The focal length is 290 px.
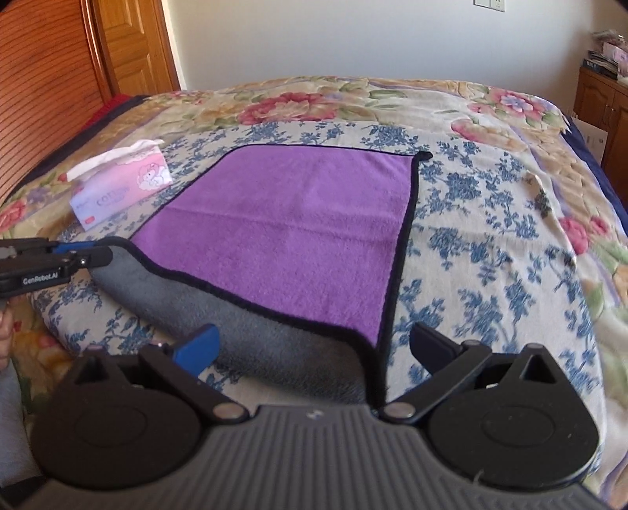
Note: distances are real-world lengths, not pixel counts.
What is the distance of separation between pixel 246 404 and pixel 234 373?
24mm

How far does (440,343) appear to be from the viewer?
0.326 feet

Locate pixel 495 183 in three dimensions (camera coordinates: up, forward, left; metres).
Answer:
(0.098, 0.324, -0.239)

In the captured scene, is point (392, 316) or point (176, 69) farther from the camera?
point (176, 69)

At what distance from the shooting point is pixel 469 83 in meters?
0.674

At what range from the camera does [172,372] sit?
0.069 meters

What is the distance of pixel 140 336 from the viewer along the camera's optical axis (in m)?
0.200

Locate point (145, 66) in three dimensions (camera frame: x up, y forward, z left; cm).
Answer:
(120.2, 129.6, 107.4)

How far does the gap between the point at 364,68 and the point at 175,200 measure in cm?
148.1

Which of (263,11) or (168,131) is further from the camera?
(263,11)

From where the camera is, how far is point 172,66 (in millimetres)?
1497

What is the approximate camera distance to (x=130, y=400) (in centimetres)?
5.2

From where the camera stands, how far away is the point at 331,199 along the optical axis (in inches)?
11.94

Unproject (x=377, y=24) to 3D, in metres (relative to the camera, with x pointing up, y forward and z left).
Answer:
(1.221, 1.141, -0.324)

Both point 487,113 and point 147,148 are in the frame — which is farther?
point 487,113

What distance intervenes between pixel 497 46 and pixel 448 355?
169.9cm

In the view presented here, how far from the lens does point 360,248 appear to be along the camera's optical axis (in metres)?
0.247

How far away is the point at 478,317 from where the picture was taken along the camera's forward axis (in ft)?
0.626

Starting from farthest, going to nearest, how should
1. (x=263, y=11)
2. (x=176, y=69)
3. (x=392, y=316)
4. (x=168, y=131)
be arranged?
(x=176, y=69)
(x=263, y=11)
(x=168, y=131)
(x=392, y=316)

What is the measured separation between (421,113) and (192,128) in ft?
1.767

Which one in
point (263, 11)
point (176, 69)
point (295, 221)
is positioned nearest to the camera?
point (295, 221)

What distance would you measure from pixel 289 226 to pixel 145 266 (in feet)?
0.483

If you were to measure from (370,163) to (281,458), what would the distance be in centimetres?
36.2
